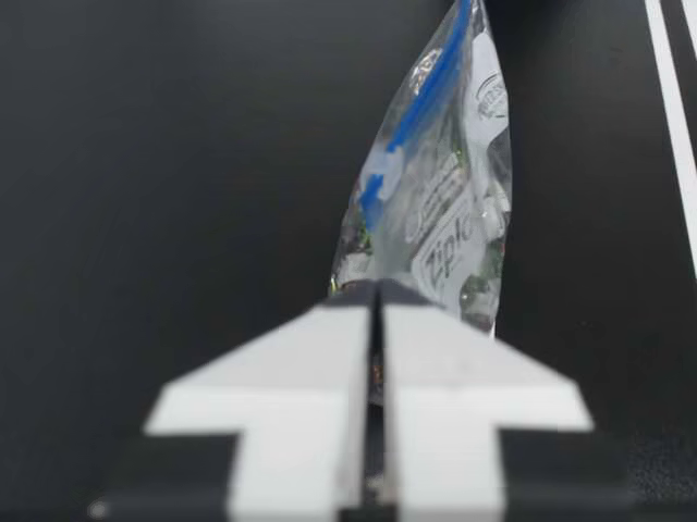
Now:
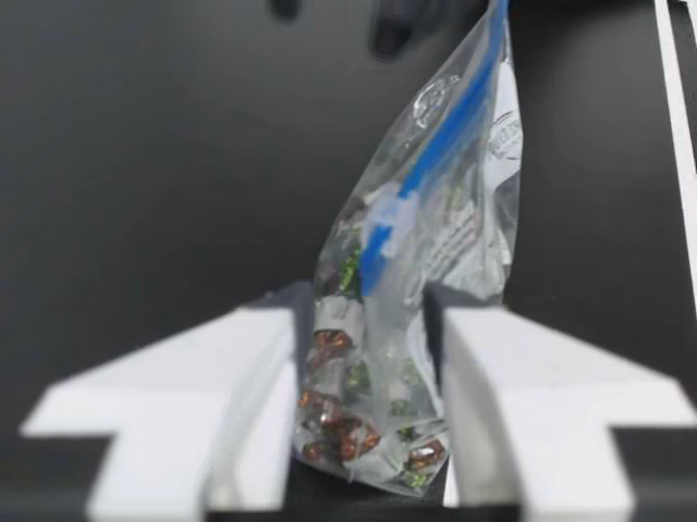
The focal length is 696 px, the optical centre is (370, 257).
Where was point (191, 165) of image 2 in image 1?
[220, 156]
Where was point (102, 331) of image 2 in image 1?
[161, 303]
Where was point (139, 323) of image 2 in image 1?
[191, 294]
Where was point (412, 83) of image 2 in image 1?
[411, 60]
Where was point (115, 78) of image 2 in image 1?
[146, 87]
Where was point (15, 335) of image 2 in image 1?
[89, 313]
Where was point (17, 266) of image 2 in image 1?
[83, 257]
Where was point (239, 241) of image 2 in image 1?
[269, 217]
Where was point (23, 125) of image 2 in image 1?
[71, 137]
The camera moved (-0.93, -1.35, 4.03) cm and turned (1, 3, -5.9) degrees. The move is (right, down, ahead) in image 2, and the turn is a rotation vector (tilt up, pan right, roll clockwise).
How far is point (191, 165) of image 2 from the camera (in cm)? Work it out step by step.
In image 1: (220, 156)
Lens distortion: small
Corrected for the turn = (220, 156) rotated by (-1, -3, 5.9) degrees = (193, 150)
Parallax in y = 150 - 165 = -15 px
Pixels from centre = 150 - 257 = -107 px
Depth = (focal length * move down - pixels from centre * move ahead) / parallax = (696 * (-1.35) - (-107) * 4.03) / (-15) = (-939.6 - (-431.21)) / (-15) = -508.39 / (-15) = 33.9 cm
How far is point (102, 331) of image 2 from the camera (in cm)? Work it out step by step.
In image 1: (161, 303)
Lens distortion: small
Corrected for the turn = (161, 303) rotated by (-1, -3, 5.9) degrees = (116, 292)
Parallax in y = 292 - 331 = -39 px
Pixels from centre = 292 - 257 = 35 px
Depth = (focal length * move down - pixels from centre * move ahead) / parallax = (696 * (-1.35) - 35 * 4.03) / (-39) = (-939.6 - 141.05) / (-39) = -1080.65 / (-39) = 27.7 cm
